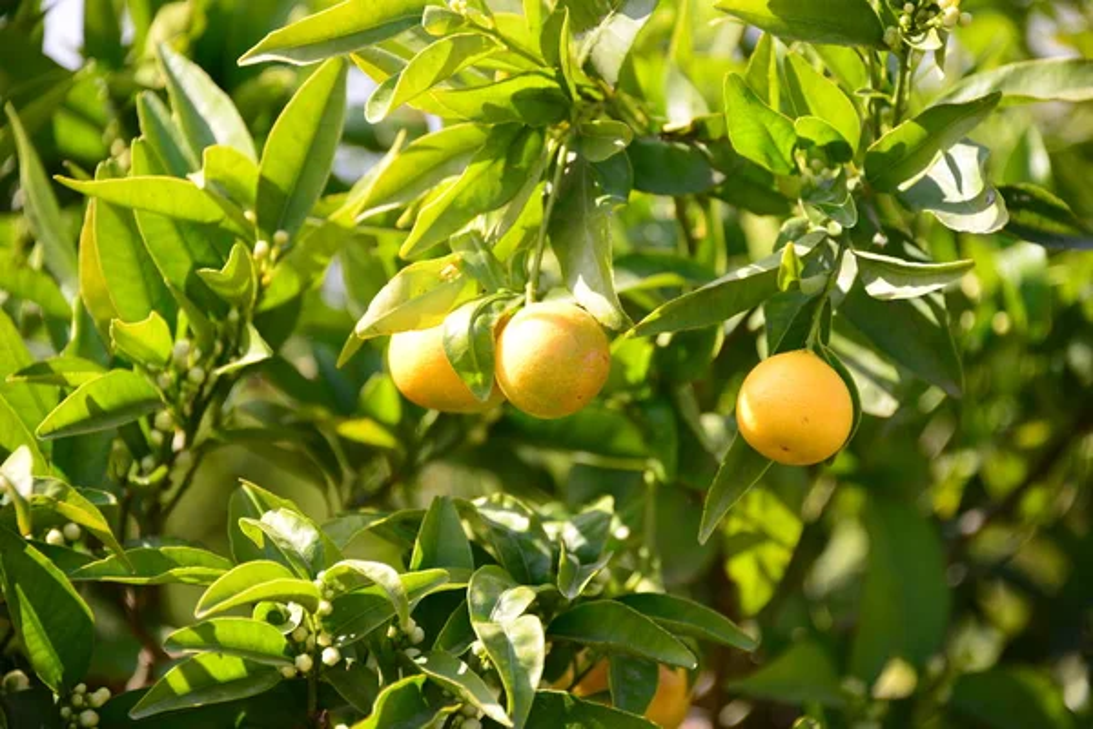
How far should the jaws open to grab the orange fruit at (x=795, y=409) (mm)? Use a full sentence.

The real-world width of the orange fruit at (x=795, y=409) is close to 42 mm.

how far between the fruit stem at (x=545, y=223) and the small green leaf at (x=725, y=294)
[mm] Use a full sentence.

The distance separating the fruit stem at (x=545, y=223) and the small green leaf at (x=725, y=294) is roughly 74 mm.

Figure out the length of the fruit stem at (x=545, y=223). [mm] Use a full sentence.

From one end to the other, the fruit stem at (x=545, y=223) is roughly 63 mm.

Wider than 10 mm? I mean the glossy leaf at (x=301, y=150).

yes

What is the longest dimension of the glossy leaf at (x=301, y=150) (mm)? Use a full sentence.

Lengthwise, the glossy leaf at (x=301, y=150) comes in at around 79 mm.

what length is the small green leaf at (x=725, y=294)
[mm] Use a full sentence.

Based on the photo, the length of the small green leaf at (x=725, y=294) is estimated at 77 mm.

